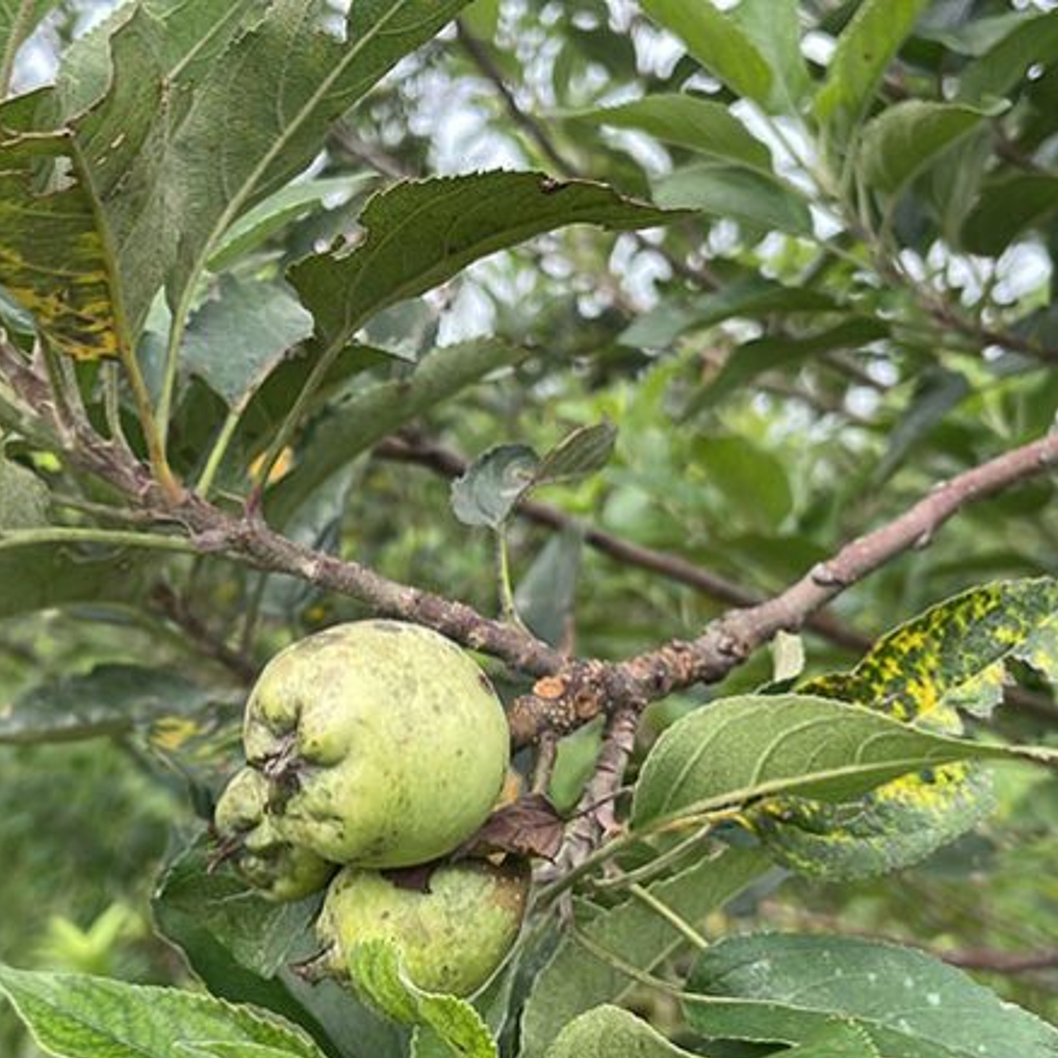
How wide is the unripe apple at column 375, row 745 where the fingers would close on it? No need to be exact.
45 mm

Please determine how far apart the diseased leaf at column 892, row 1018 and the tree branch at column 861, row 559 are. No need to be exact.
139 mm

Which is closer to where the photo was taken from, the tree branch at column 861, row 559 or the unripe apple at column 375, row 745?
The unripe apple

